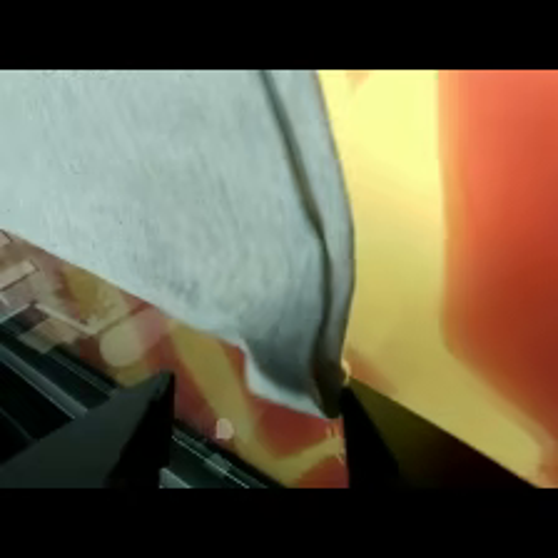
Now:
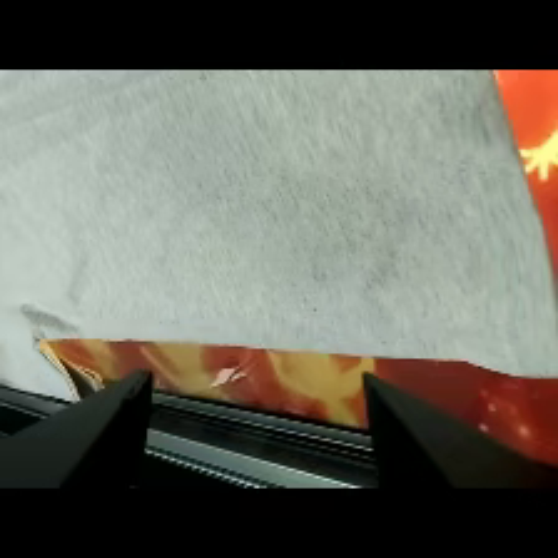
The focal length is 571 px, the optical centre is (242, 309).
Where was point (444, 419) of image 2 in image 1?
on the gripper
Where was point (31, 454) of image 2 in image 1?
on the gripper
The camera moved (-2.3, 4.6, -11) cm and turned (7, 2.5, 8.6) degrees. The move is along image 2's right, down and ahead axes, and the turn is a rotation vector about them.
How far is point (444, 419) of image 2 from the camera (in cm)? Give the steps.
Match in image 1: it moves with the camera, so can't triangulate
Depth by eye ≈ 12.8 cm
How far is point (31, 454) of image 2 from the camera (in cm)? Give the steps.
Match in image 1: it moves with the camera, so can't triangulate
Depth by eye ≈ 10.9 cm
